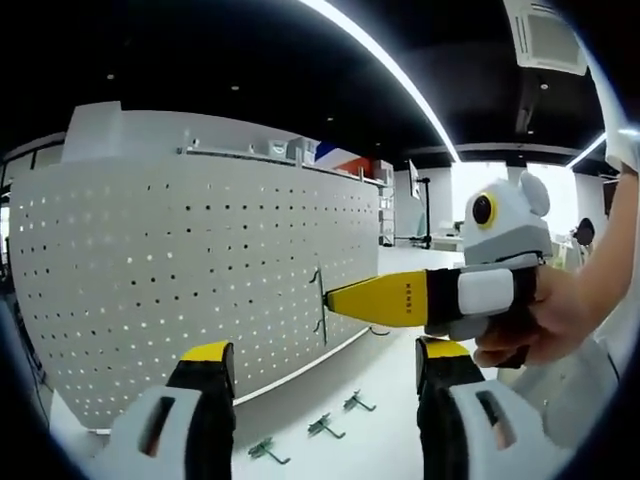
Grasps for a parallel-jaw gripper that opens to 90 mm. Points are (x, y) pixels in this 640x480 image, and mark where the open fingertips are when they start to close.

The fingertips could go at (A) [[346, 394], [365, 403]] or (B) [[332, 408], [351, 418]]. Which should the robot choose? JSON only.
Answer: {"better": "A", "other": "misses"}

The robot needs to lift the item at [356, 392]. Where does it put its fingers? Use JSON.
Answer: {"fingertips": [[344, 396], [363, 405]]}

